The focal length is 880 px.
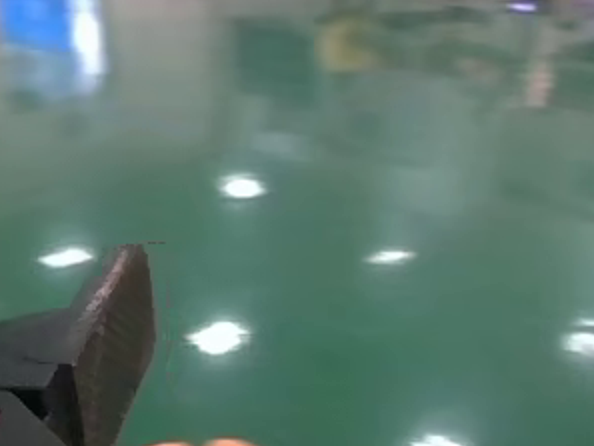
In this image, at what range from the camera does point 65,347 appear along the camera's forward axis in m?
0.117

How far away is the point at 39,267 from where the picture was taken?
2202 mm

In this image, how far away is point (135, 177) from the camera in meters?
2.741

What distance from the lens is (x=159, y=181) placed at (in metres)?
2.712

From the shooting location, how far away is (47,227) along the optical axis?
2.417 meters

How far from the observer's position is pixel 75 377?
113 millimetres

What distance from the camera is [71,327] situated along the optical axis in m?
0.121
